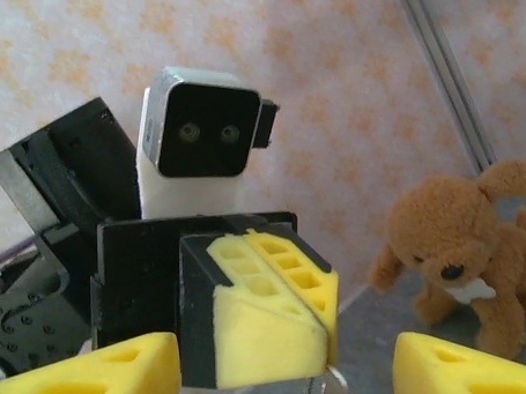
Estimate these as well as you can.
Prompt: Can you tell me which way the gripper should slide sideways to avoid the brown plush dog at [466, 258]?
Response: Left.

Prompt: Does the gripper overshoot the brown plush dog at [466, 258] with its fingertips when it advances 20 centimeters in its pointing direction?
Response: No.

